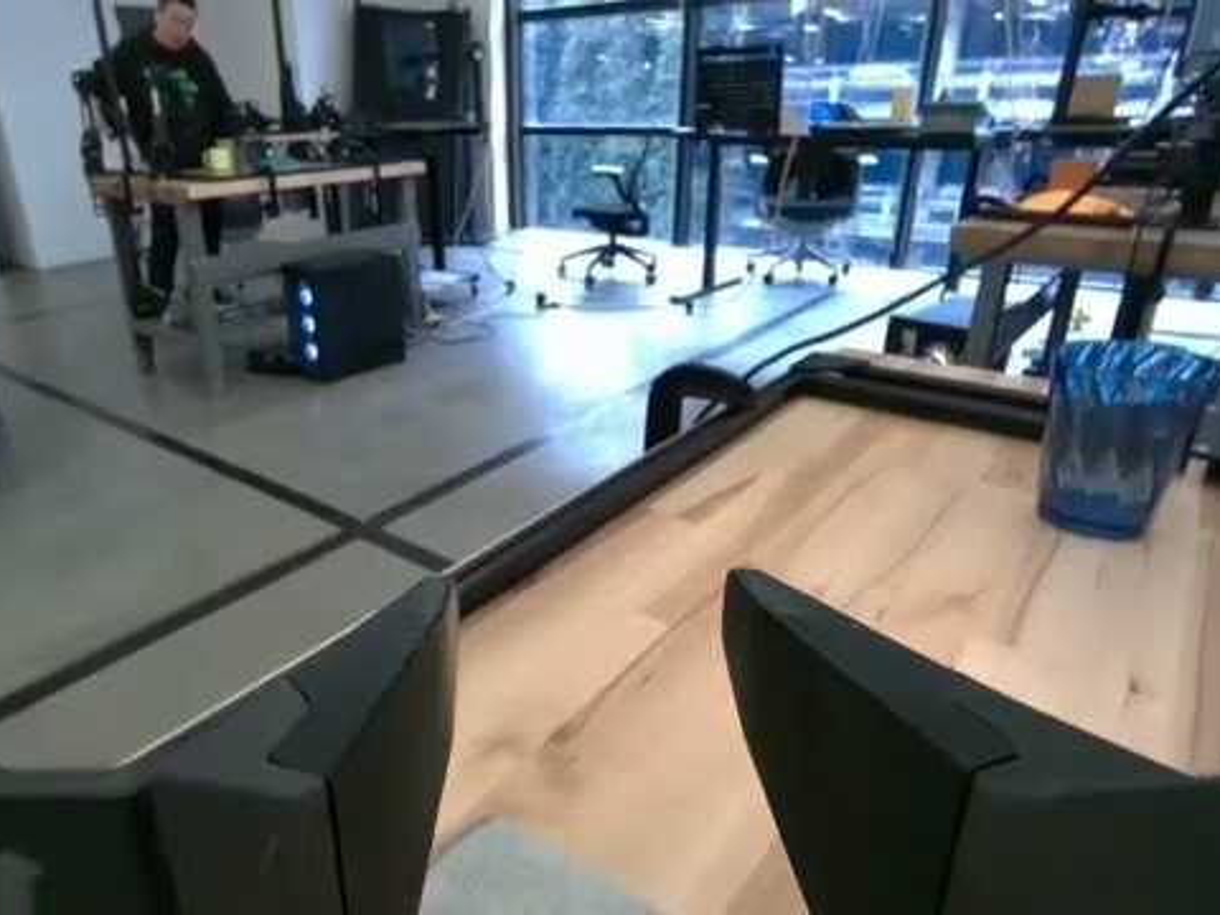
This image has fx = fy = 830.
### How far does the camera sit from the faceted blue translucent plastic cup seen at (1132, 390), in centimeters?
52.0 cm

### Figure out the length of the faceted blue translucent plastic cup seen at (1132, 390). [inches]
5.1 in

